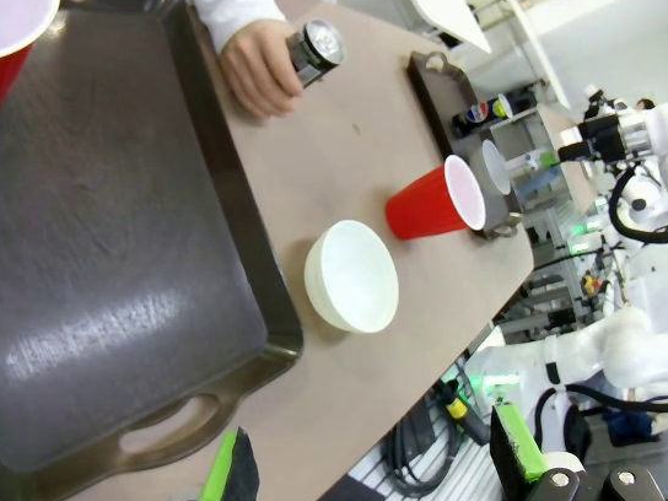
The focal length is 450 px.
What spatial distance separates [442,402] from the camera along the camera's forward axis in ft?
2.606

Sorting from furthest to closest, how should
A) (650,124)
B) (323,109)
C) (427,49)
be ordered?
(427,49), (650,124), (323,109)

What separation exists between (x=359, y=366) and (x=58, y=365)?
0.306 m

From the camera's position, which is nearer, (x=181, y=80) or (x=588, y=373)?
(x=181, y=80)

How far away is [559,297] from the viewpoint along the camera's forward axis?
7.859 feet

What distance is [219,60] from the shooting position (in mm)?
429

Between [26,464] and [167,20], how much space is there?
0.404 meters

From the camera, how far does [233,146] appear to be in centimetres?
38.1

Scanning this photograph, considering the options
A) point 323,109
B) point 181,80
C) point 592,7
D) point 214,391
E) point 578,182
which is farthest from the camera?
point 592,7

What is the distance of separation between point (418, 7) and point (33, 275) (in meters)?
1.121

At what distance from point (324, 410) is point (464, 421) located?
1.668 ft

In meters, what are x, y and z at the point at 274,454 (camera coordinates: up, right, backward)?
(-0.174, -0.052, -0.352)

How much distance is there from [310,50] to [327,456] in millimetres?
376

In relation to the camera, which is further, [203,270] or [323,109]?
[323,109]

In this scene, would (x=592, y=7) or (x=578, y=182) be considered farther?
(x=592, y=7)

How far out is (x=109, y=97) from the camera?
32.4cm

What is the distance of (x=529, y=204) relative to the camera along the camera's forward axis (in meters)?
2.525

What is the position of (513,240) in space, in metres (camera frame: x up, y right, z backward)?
(0.025, 0.420, -0.985)

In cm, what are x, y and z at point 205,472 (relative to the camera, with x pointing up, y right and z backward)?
(-16.8, -9.9, -30.1)

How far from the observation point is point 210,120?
382 millimetres

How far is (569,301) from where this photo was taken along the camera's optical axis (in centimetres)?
235.7

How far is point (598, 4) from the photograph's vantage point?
2.885 meters

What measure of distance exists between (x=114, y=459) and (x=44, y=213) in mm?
171
